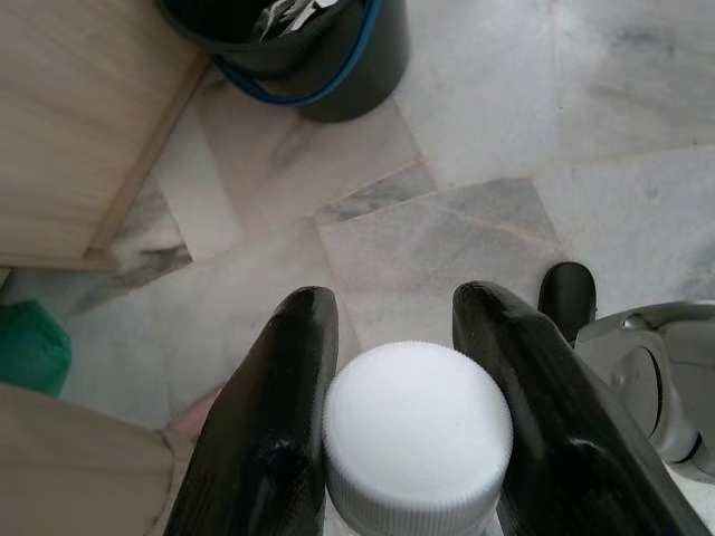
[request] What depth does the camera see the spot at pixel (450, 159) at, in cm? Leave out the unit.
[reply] 66.5
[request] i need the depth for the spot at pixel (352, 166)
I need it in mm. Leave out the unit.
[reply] 708
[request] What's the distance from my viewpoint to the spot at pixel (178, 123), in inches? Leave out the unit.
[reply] 32.0
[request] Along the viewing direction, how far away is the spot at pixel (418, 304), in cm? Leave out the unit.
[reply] 66.4
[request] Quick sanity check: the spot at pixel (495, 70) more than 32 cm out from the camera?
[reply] Yes
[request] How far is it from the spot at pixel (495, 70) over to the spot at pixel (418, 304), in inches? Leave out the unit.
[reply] 14.1
